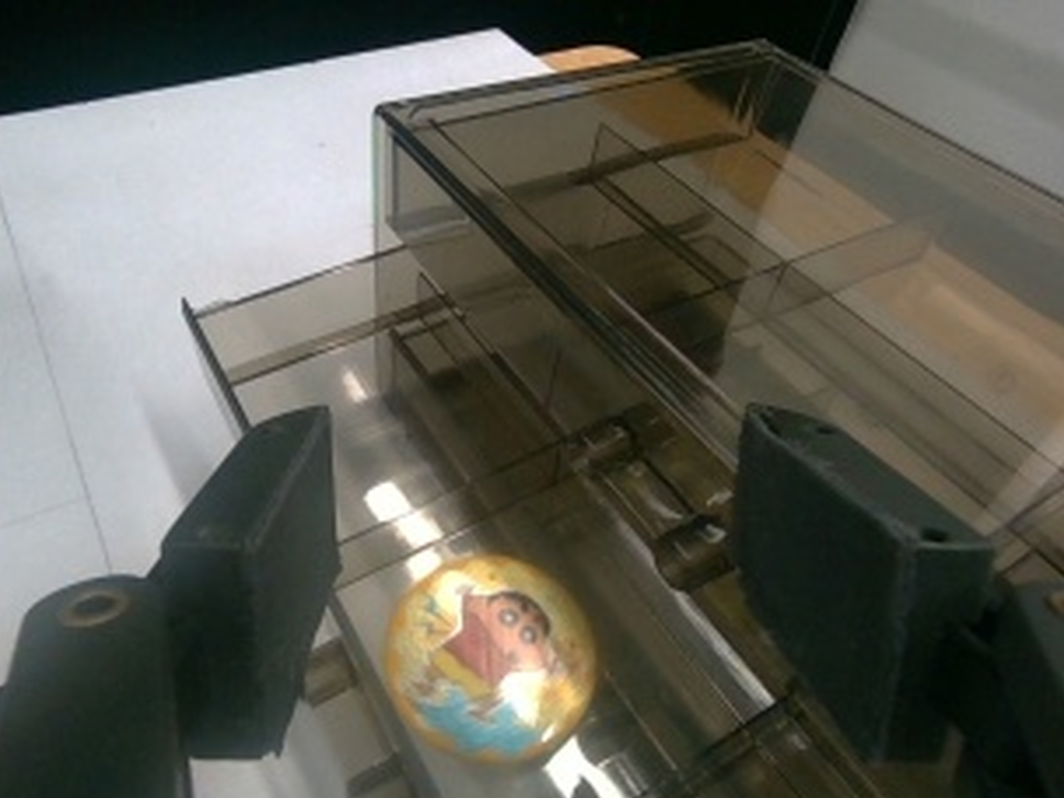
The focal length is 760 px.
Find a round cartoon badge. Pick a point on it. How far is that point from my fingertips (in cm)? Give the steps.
Where the fingertips would meet: pixel (527, 463), depth ~ 11.2 cm
Round cartoon badge: pixel (491, 670), depth ~ 15.5 cm
Ahead = object depth - fingertip depth = 15.5 - 11.2 = 4.3 cm
Right of the fingertips ~ -0.4 cm
Down from the fingertips ~ 4.5 cm
Distance = sqrt(ahead**2 + right**2 + down**2) = sqrt(4.3**2 + (-0.4)**2 + 4.5**2) = 6.2 cm
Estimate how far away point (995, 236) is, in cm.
17.9
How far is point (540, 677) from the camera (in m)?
0.154
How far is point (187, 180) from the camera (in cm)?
33.7
